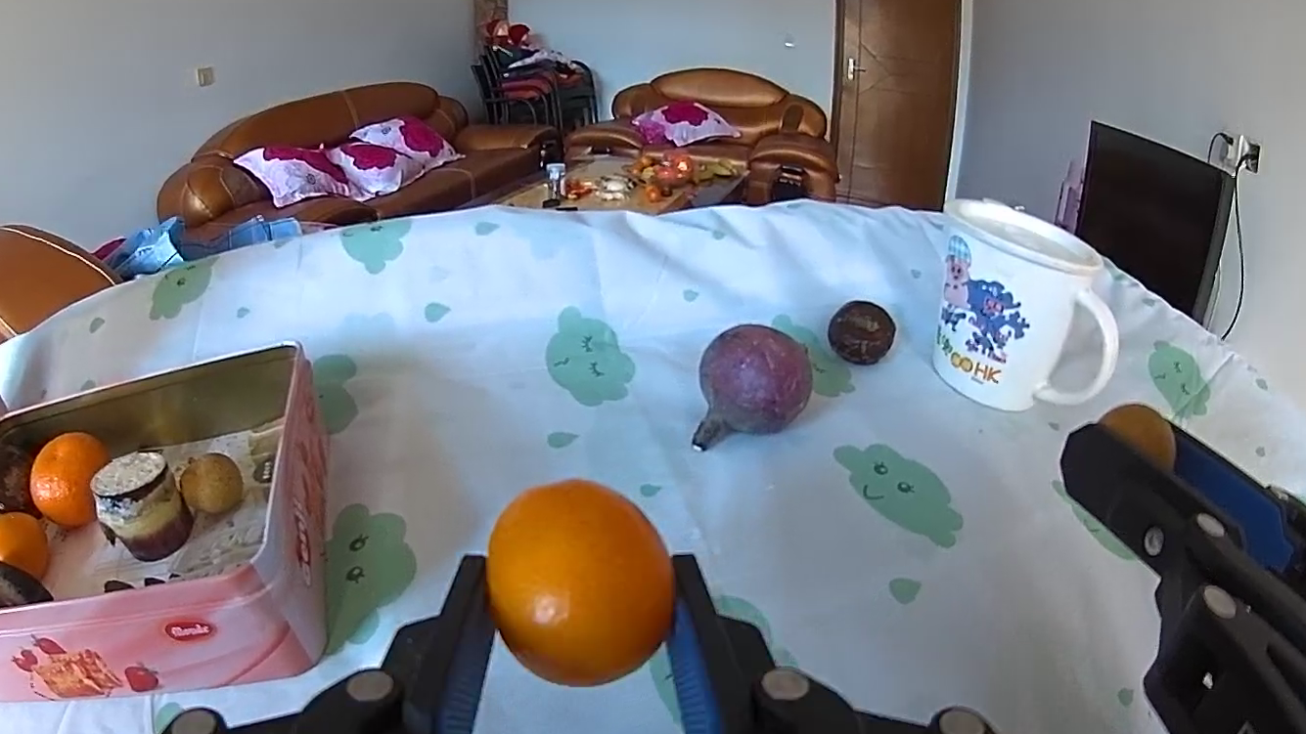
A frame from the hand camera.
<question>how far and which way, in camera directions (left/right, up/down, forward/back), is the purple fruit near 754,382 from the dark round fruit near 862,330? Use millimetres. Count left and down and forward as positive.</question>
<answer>[+88, +35, -73]</answer>
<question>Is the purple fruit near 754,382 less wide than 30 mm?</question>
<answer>No</answer>
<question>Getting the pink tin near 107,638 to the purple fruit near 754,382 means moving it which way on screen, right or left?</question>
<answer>right</answer>
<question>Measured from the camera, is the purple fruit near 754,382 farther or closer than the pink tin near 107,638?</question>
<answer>farther</answer>
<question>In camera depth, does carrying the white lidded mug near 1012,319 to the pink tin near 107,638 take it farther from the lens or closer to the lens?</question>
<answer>closer</answer>
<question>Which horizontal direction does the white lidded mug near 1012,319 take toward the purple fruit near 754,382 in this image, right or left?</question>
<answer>left</answer>
